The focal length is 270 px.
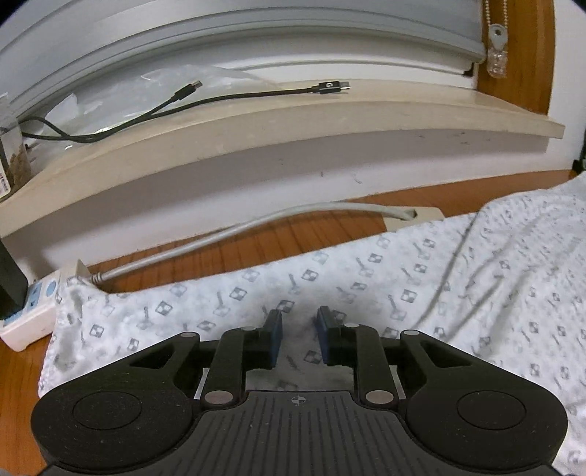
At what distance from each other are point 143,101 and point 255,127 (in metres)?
0.120

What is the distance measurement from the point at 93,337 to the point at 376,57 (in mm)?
386

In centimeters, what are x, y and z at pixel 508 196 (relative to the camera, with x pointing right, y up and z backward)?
(25.4, 6.5, -26.4)

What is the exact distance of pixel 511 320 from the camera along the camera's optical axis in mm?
149

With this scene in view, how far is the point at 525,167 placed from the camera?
1.094 feet

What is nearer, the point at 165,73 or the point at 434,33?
the point at 165,73

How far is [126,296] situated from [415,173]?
0.972 feet

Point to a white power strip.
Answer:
[33,311]

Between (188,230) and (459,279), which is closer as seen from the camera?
(459,279)

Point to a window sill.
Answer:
(256,121)

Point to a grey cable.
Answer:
(238, 231)

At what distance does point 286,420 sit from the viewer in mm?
52

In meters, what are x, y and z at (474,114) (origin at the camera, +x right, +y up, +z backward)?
(0.167, 0.131, -0.204)

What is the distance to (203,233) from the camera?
0.241m

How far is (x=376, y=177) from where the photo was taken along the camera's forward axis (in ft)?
0.877

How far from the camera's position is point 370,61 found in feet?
0.872

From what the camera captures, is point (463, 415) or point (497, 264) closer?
point (463, 415)

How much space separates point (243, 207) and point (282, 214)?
36 mm

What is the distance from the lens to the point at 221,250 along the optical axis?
0.224 meters

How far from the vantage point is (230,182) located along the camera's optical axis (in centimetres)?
22.6
